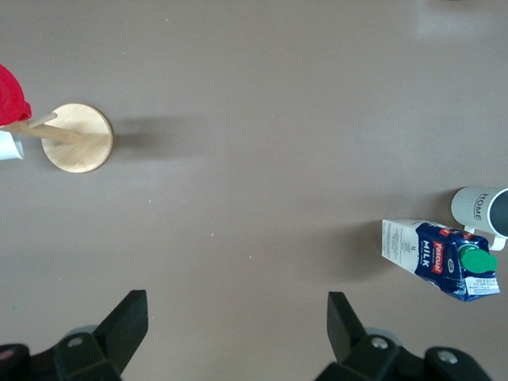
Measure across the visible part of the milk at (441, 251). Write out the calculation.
Physical size ≈ 8.4 cm
Edge pixels: (433, 285), (448, 228)
Apparent size = √((448 - 433)² + (285 - 228)²) = 59 px
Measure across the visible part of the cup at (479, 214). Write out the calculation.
Physical size ≈ 7.3 cm
Edge pixels: (479, 187), (479, 230)
Apparent size = 230 - 187 = 43 px
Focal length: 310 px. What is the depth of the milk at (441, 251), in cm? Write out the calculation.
Depth = focal length · physical size / apparent size = 310 · 8.4 / 59 = 44.1 cm
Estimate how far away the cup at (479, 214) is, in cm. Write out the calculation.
Depth = focal length · physical size / apparent size = 310 · 7.3 / 43 = 52.6 cm
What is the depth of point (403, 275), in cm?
58.7
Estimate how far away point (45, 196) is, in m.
0.571
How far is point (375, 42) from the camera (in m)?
0.557
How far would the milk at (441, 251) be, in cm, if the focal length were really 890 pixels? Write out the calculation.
Depth = focal length · physical size / apparent size = 890 · 8.4 / 59 = 126.7 cm
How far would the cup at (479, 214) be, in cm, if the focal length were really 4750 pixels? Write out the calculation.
Depth = focal length · physical size / apparent size = 4750 · 7.3 / 43 = 806.4 cm
